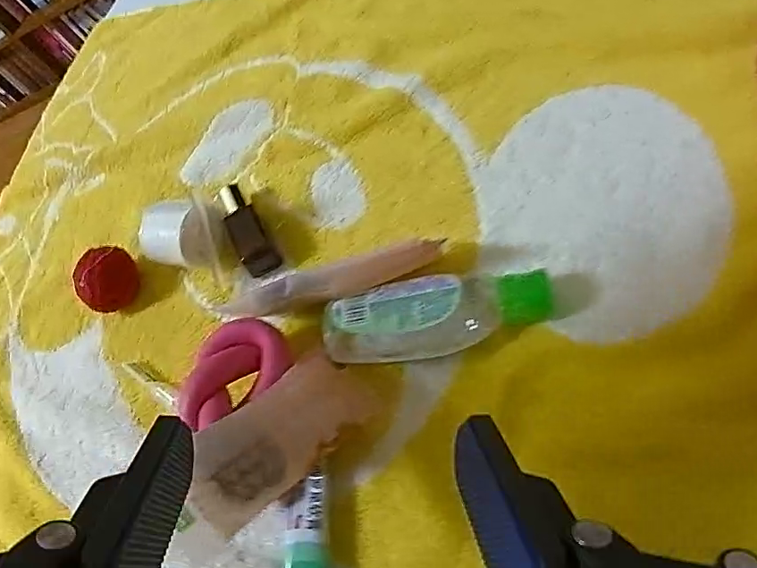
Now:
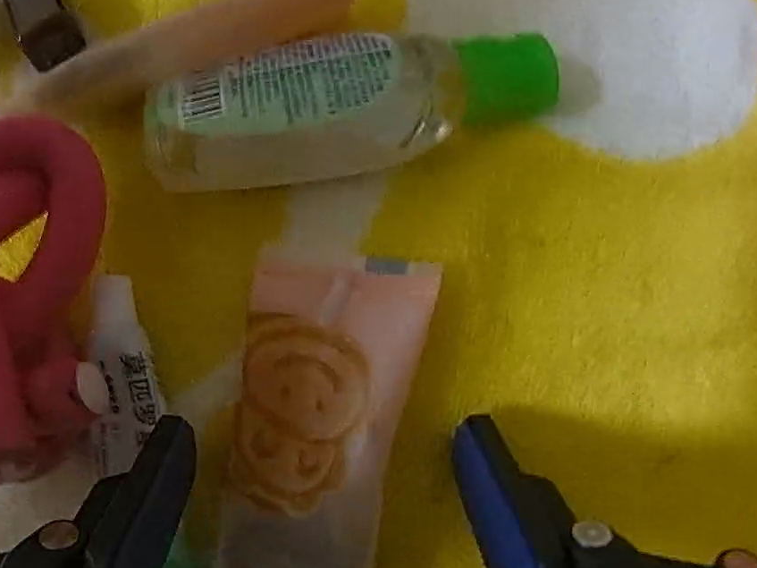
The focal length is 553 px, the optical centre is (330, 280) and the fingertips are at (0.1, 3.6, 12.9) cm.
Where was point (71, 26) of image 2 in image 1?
[272, 251]
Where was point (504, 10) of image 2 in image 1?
[539, 241]
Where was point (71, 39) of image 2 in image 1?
[274, 260]
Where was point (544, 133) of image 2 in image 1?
[552, 329]
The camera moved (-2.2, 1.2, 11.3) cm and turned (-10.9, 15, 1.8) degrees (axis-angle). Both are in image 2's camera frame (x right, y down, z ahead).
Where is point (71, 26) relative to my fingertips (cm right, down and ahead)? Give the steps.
In image 1: (272, 251)
Lens distortion: too large to triangulate
Depth ~ 14.0 cm
Right of the camera ~ -7.8 cm
Down from the camera ~ -7.6 cm
Offset = (right, down, depth) - fingertips = (-7.8, -7.6, 14.0) - (0.1, 3.6, 12.9) = (-7.9, -11.2, 1.1) cm
Between the fingers? no
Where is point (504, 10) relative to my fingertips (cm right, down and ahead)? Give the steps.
In image 1: (539, 241)
Lens distortion: too large to triangulate
Depth ~ 14.6 cm
Right of the camera ~ 5.2 cm
Down from the camera ~ -8.1 cm
Offset = (right, down, depth) - fingertips = (5.2, -8.1, 14.6) - (0.1, 3.6, 12.9) = (5.1, -11.7, 1.7) cm
Between the fingers? no
